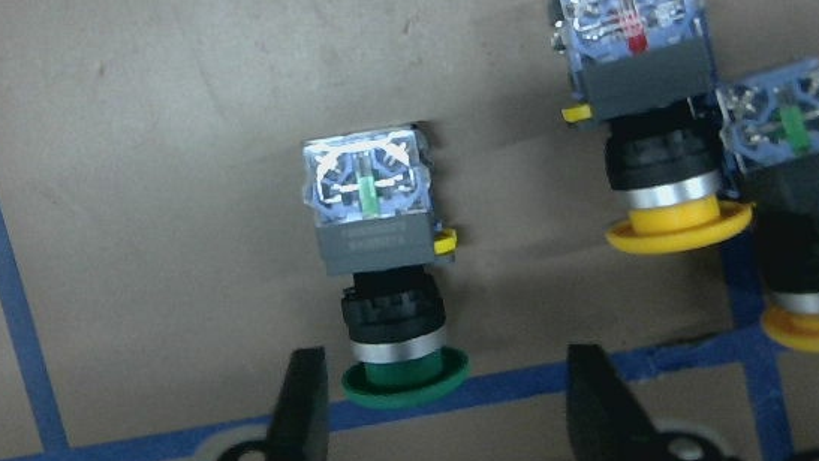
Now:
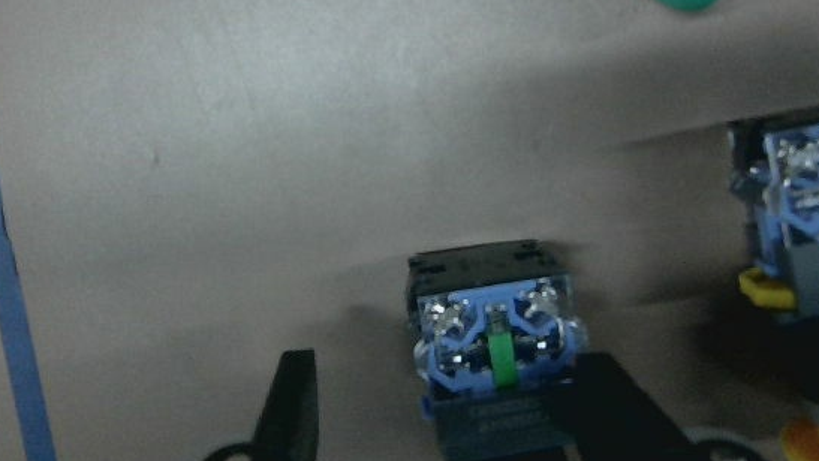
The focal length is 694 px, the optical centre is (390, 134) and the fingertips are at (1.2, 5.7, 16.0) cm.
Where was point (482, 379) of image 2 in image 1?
[353, 210]
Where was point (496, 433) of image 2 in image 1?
[362, 252]
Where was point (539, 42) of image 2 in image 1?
out of view
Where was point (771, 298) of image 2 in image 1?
[577, 113]
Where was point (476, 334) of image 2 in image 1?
[347, 175]
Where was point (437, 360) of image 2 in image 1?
[319, 194]
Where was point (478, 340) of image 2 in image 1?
[349, 180]
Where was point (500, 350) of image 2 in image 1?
[365, 188]
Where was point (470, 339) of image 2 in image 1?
[343, 179]
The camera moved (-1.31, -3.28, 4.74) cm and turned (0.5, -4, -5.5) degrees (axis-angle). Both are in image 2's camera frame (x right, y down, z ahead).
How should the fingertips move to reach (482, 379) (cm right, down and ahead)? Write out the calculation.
Same point in image 1: (353, 210)
Lens distortion: small
Without the rotation = (353, 210) rotated by (-0.5, 4, 5.5) degrees = (394, 214)
Disparity in y = 214 − 379 = -165 px
Pixels from centre = 214 − 134 = 80 px
Depth = (focal length × move down − pixels from centre × move ahead) ÷ disparity = (694 × (-3.28) − 80 × 4.74) ÷ (-165) = (-2276.32 − 379.2) ÷ (-165) = -2655.52 ÷ (-165) = 16.1 cm
Right of the camera = (x − centre x) × depth ÷ focal length = (482 − 390) × 16.1 ÷ 694 = 2.1 cm
Down from the camera = (y − centre y) × depth ÷ focal length = (379 − 134) × 16.1 ÷ 694 = 5.7 cm
Offset = (right, down, depth) − fingertips = (2.1, 5.7, 16.1) − (1.2, 5.7, 16.0) = (0.9, 0.0, 0.1) cm
Is that point where the fingertips would close? yes
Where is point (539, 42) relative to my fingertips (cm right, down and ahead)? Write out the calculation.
Same point in image 1: out of view, so can't triangulate
Depth ≈ 17.1 cm
Right of the camera = (x − centre x) × depth ÷ focal length = (539 − 390) × 17.1 ÷ 694 = 3.7 cm
Down from the camera = (y − centre y) × depth ÷ focal length = (42 − 134) × 17.1 ÷ 694 = -2.3 cm
Offset = (right, down, depth) − fingertips = (3.7, -2.3, 17.1) − (1.2, 5.7, 16.0) = (2.5, -8.0, 1.1) cm
Is that point where the fingertips would close? no
